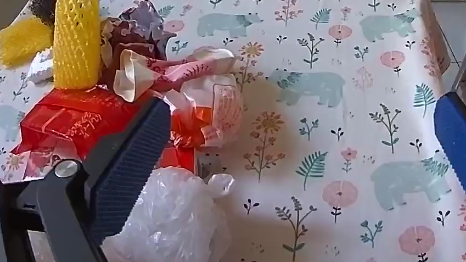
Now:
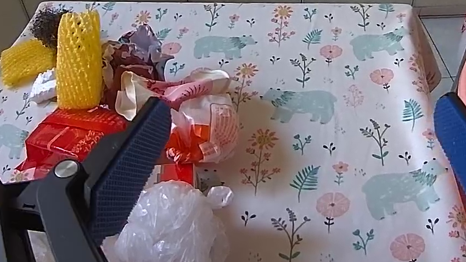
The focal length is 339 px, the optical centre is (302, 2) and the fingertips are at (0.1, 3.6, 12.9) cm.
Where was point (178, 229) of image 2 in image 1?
[176, 219]
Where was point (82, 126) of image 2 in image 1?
[78, 107]
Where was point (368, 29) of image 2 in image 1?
[378, 10]
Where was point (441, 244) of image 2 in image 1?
[451, 237]
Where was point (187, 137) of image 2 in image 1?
[189, 119]
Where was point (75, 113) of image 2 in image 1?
[72, 93]
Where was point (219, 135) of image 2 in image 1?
[222, 118]
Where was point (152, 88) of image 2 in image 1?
[153, 67]
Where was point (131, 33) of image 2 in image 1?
[132, 10]
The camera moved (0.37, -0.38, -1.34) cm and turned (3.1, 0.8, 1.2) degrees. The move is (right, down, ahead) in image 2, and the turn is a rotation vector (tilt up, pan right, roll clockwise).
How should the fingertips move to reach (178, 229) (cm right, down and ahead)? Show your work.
Match in image 1: (176, 219)
Lens distortion: too large to triangulate
Depth ≈ 13.5 cm
Right of the camera ≈ -6.3 cm
Down from the camera ≈ 11.5 cm
Offset = (right, down, depth) − fingertips = (-6.3, 11.5, 13.5) − (0.1, 3.6, 12.9) = (-6.4, 7.9, 0.6) cm
Between the fingers? no
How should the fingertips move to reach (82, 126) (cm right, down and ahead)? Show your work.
Match in image 1: (78, 107)
Lens distortion: too large to triangulate
Depth ≈ 19.5 cm
Right of the camera ≈ -16.0 cm
Down from the camera ≈ 9.0 cm
Offset = (right, down, depth) − fingertips = (-16.0, 9.0, 19.5) − (0.1, 3.6, 12.9) = (-16.1, 5.4, 6.6) cm
Between the fingers? no
